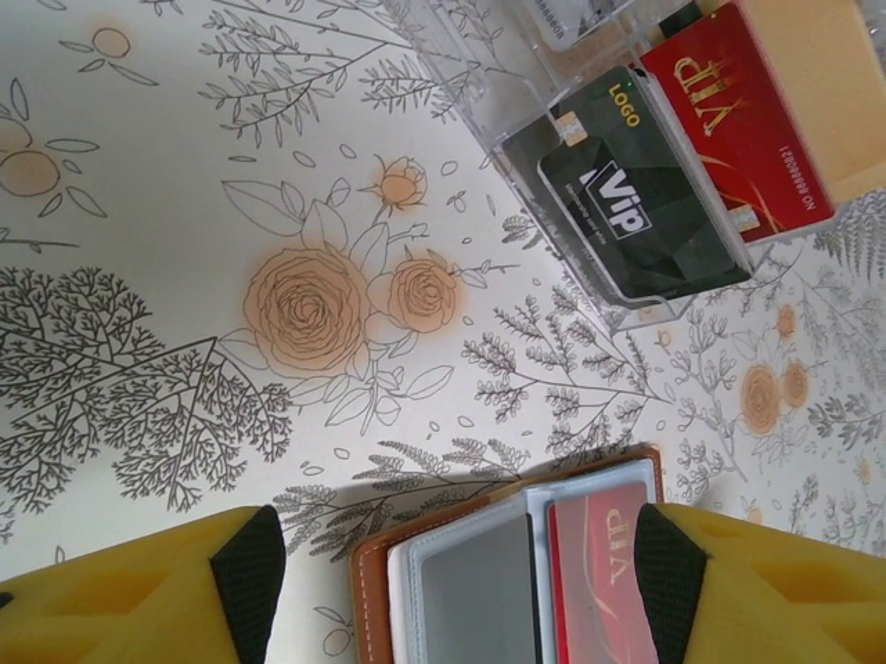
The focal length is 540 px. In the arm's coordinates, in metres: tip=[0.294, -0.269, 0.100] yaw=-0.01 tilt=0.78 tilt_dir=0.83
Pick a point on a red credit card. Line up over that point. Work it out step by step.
Red credit card: pixel (712, 72)
Going straight down, the gripper lands at: (303, 471)
Gap right in the picture ≈ 0.118 m
Gap up in the picture ≈ 0.130 m
Picture right, in the arm's axes = (cos(yaw), sin(yaw)) = (cos(-0.01), sin(-0.01)) = (1.000, -0.010)
Picture up, in the arm's axes = (-sin(yaw), cos(yaw)) = (0.010, 1.000)
Move = gap right * picture right + gap up * picture up = 0.118 * (1.000, -0.010) + 0.130 * (0.010, 1.000) = (0.119, 0.129) m
New position = tip + move = (0.294, -0.269) + (0.119, 0.129) = (0.413, -0.140) m
Distance to move = sqrt(0.119^2 + 0.129^2) = 0.176 m
Lined up already (within 0.02 m)? 0.176 >= 0.02, so no
